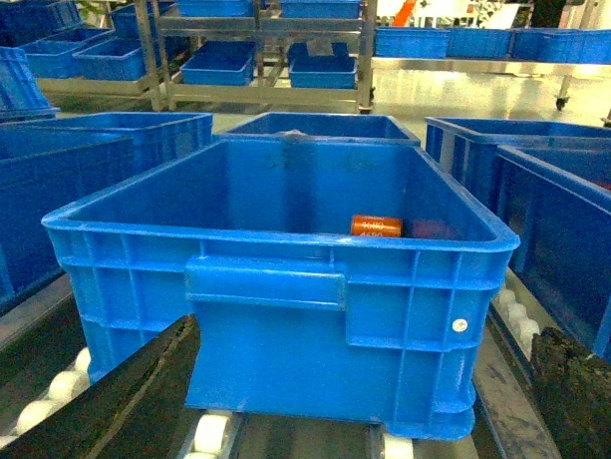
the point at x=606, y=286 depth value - 38 centimeters
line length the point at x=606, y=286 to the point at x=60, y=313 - 59 centimeters
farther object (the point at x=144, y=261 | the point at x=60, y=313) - the point at x=60, y=313
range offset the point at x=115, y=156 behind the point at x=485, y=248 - 44 centimeters
